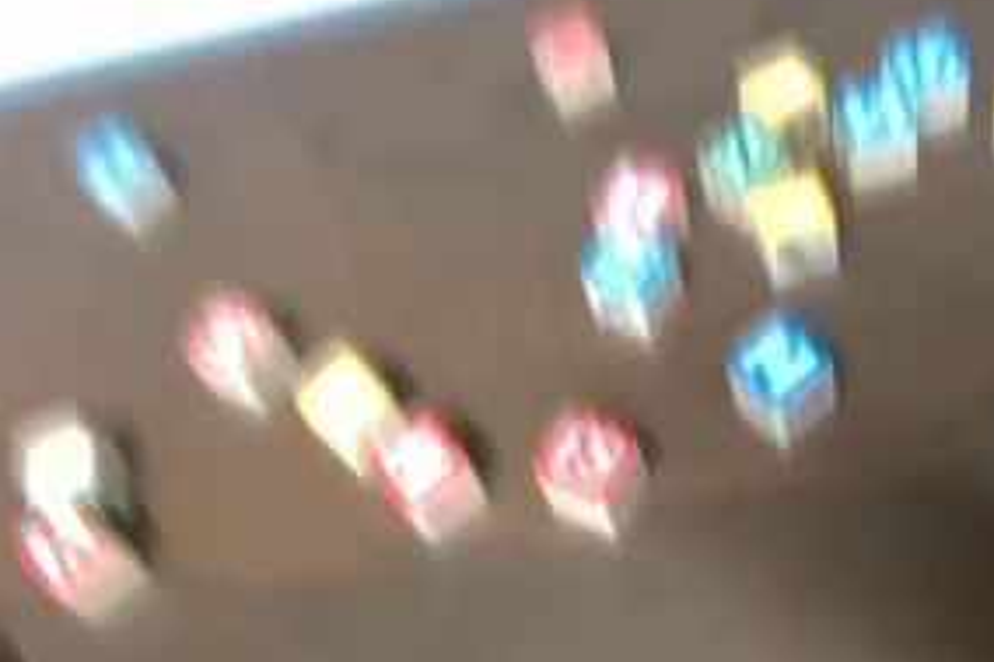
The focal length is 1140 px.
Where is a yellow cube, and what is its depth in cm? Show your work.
Position in the image: (344, 404)
Opposite edges: (316, 433), (379, 377)
Size in the image = √((379 - 316)² + (433 - 377)²) = 84 px
Physical size ≈ 3.4 cm
Depth = focal length · physical size / size in the image = 1140 · 3.4 / 84 = 46.1 cm
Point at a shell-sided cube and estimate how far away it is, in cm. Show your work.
Position in the image: (782, 359)
Opposite edges: (741, 337), (820, 416)
Size in the image = √((820 - 741)² + (416 - 337)²) = 112 px
Physical size ≈ 4.3 cm
Depth = focal length · physical size / size in the image = 1140 · 4.3 / 112 = 43.8 cm
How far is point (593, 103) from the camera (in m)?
0.567
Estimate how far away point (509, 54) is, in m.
0.600
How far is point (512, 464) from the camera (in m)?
0.467
